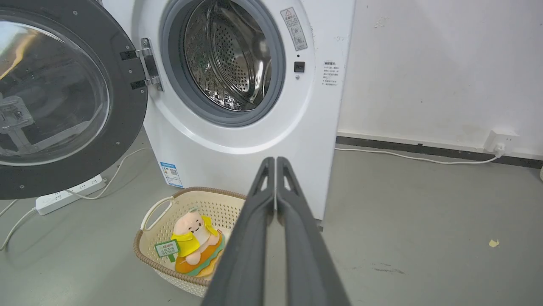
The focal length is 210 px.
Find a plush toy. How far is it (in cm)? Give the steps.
Pixel: (200, 240)
Opposite edges: (174, 227), (212, 260)
Apparent size = sqrt((212 - 174)^2 + (260 - 227)^2) = 50 px
True size ≈ 13.1 cm
Depth = focal length * true size / apparent size = 210 * 13.1 / 50 = 55.0 cm
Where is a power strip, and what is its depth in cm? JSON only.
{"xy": [49, 202], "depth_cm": 76.7}
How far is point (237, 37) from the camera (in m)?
0.800
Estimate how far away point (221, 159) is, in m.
0.647
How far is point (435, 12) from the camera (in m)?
0.709
